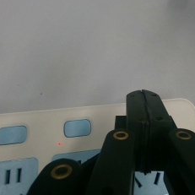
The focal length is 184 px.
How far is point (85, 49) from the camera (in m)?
0.187
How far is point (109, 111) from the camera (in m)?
0.135
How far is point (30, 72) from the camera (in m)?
0.170
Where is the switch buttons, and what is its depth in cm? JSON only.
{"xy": [78, 128], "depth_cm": 12.7}
